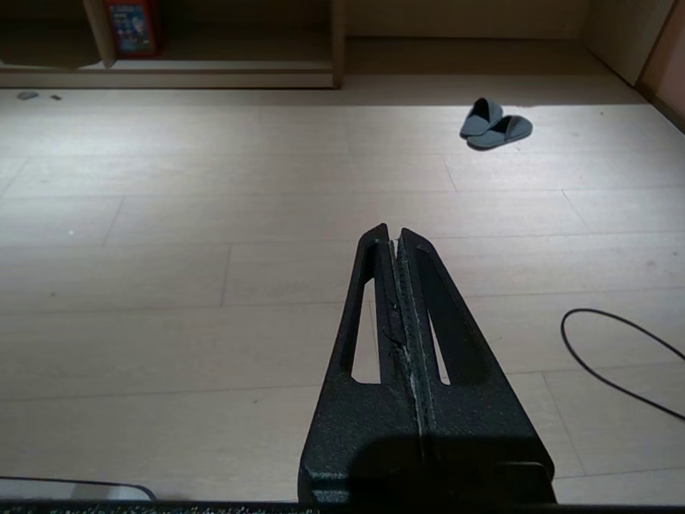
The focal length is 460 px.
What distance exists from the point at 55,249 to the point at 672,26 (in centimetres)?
209.8

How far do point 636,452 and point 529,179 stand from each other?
813 millimetres

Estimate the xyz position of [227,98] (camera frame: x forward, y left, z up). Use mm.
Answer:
(1643, 402, 556)

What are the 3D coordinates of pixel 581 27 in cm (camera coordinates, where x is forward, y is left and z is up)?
(211.5, -112.2, 107.7)

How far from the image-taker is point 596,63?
1.974m

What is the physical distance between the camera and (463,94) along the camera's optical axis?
5.666 feet

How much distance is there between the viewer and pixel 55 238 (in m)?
1.116

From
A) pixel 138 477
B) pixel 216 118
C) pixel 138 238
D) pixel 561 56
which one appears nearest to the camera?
pixel 138 477

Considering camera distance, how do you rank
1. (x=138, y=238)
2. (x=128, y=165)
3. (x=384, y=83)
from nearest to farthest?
(x=138, y=238) → (x=128, y=165) → (x=384, y=83)

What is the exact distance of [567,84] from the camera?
1.813 m

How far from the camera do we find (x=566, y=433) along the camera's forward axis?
0.770m

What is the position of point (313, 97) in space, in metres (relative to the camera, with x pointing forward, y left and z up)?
(1.673, 0.101, 0.575)

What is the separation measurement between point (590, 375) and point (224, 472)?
0.677 metres

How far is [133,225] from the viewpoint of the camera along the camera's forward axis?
3.784ft

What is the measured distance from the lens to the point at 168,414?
80.3cm

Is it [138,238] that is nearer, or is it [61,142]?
[138,238]

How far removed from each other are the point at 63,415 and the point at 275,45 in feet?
4.972

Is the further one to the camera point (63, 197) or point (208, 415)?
point (63, 197)

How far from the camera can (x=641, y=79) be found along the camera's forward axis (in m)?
1.776

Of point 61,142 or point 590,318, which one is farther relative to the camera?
point 61,142

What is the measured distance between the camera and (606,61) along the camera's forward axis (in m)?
1.964

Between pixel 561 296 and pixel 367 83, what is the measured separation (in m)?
1.147

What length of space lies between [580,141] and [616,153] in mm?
117
